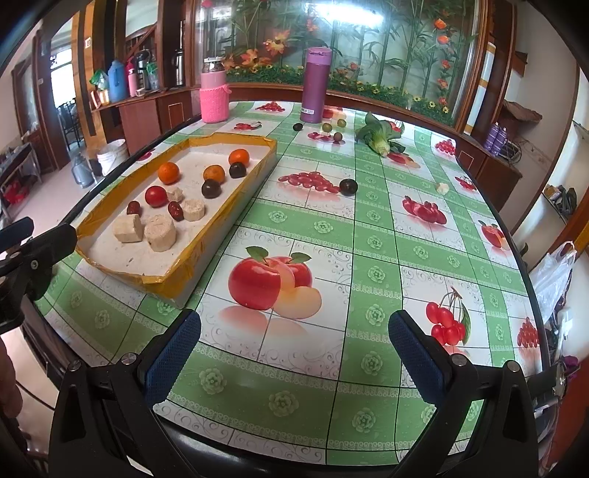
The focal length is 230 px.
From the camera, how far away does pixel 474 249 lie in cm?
27.8

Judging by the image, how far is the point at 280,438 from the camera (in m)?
0.121

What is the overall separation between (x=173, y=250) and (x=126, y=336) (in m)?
0.106

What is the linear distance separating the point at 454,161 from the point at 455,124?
0.910 m

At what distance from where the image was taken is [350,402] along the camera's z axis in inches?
5.64

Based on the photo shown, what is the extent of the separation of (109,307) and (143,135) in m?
1.662

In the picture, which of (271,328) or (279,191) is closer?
(271,328)

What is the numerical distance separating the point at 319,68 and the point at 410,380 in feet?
2.056

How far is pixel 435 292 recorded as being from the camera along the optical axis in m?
0.219

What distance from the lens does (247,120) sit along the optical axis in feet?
1.751

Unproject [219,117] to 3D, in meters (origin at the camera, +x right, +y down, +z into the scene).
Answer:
(-0.191, -0.336, 0.502)

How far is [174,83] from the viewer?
3.784ft

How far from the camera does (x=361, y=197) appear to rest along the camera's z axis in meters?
0.323

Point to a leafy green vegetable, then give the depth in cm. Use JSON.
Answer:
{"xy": [380, 136], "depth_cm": 43.5}

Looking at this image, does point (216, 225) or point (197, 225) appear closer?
point (216, 225)

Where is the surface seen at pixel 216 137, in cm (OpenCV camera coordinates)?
(-13.6, -19.2, 35.5)

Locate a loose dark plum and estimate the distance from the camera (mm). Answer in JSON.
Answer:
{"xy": [347, 186], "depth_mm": 310}

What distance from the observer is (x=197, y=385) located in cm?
14.1

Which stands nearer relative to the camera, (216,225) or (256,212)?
(216,225)
